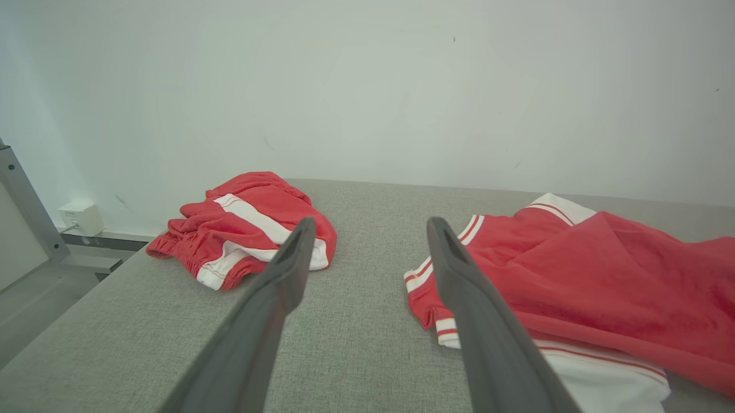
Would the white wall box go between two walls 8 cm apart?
No.

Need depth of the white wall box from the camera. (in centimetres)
Roughly 73.7 cm.

